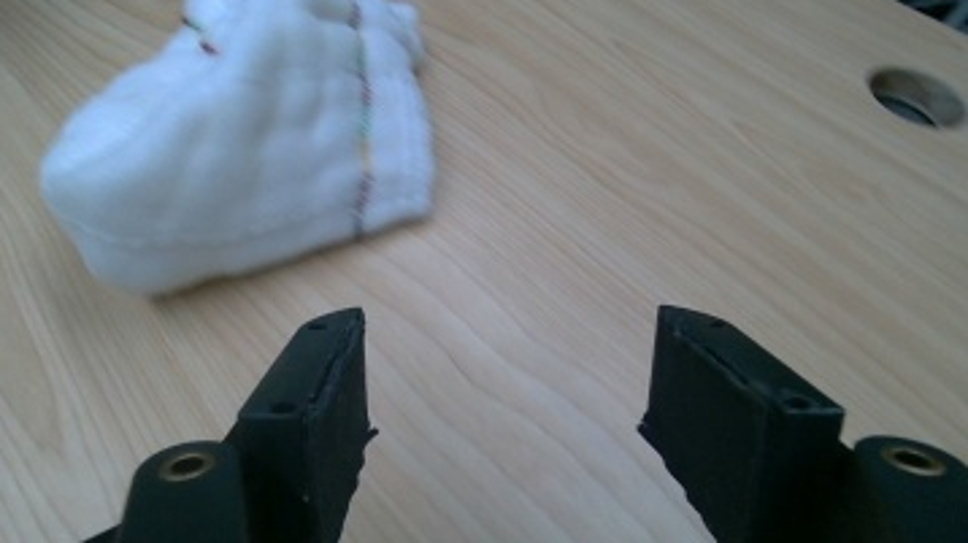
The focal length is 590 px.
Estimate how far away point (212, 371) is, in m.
0.183
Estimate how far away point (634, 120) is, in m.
0.268
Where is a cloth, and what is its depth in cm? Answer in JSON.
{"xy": [247, 139], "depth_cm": 18.7}
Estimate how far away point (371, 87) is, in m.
0.223
